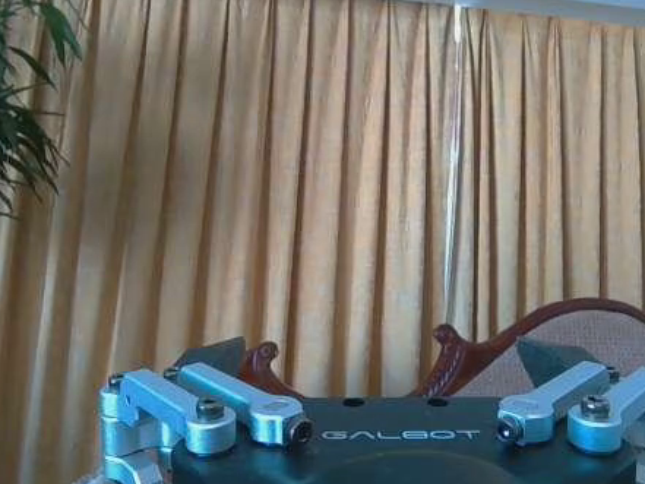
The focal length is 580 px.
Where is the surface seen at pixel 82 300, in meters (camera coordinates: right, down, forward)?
(-0.915, 0.222, 2.265)

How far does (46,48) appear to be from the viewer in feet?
7.61

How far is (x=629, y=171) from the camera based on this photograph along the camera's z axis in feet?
8.19

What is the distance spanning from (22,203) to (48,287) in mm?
342

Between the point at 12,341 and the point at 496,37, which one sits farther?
the point at 496,37

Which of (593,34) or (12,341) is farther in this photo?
(593,34)

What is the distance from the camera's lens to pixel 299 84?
240.0 cm

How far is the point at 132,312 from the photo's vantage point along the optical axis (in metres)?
2.29

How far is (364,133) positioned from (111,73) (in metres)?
1.05

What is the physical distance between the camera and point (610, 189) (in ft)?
8.17

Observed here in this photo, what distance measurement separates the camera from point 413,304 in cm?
231.4

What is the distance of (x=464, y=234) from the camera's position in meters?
2.38

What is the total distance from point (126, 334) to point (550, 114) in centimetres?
201.3

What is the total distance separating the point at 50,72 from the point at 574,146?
7.312 feet

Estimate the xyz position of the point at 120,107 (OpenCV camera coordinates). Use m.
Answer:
(-0.808, -0.542, 2.333)

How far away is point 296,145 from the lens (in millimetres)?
2374

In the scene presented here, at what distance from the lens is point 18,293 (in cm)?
224.6

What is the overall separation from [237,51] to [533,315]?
155.9 cm

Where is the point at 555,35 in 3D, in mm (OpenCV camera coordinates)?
(1066, -946, 2546)

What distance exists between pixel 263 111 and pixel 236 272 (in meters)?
0.67
